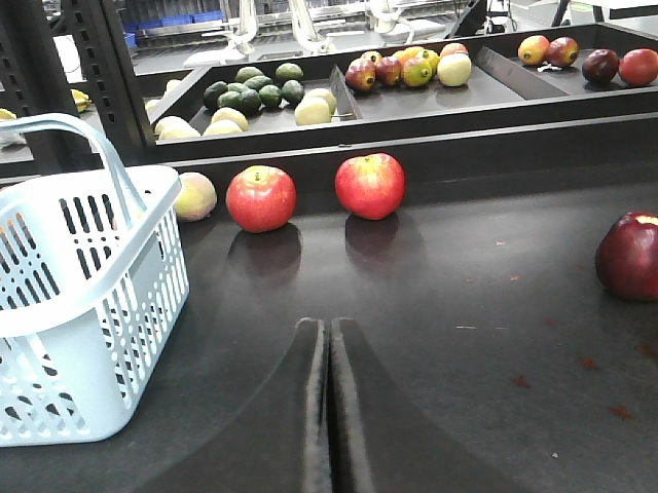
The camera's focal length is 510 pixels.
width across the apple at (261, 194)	10 cm
